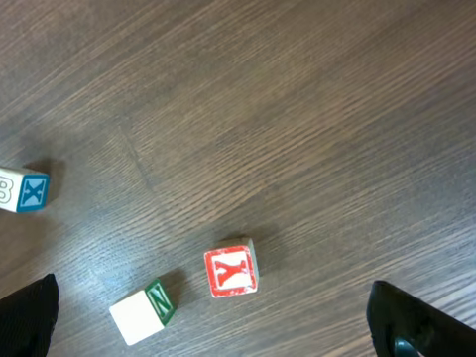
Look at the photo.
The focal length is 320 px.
Relative to the end effector, the green-faced cube at (142, 311) falls on the left.
The forward distance from the fingertips along the gripper's pointing direction to the green-faced cube at (142, 311) is 8.8cm.
For pointing at the green-faced cube at (142, 311), the required shift in the wrist image is down.
